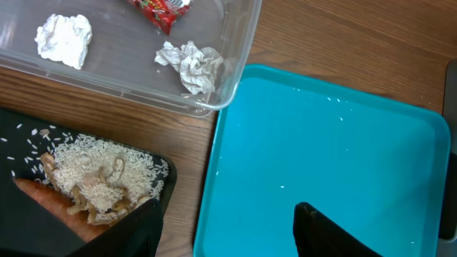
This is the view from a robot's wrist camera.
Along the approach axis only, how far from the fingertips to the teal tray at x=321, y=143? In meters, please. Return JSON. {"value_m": 0.241}
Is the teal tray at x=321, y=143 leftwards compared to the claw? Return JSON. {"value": false}
